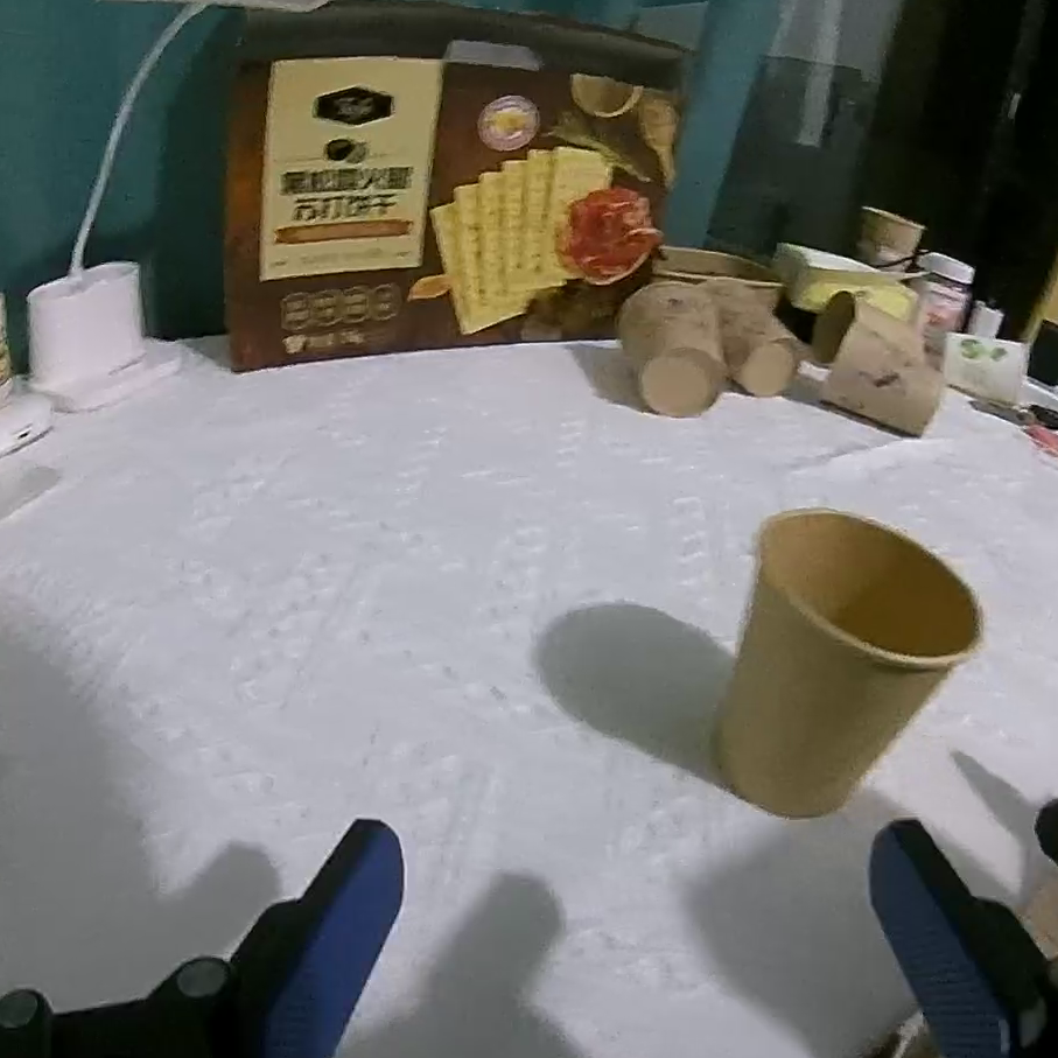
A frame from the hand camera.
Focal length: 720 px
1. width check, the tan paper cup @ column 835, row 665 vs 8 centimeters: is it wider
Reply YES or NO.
NO.
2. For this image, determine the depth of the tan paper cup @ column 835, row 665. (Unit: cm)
17.7 centimeters.
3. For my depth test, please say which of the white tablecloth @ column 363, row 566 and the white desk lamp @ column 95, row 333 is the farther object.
The white desk lamp.
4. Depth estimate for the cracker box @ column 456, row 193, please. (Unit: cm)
40.9 centimeters.
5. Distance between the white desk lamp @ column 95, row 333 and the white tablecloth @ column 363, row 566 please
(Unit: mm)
307 millimeters.
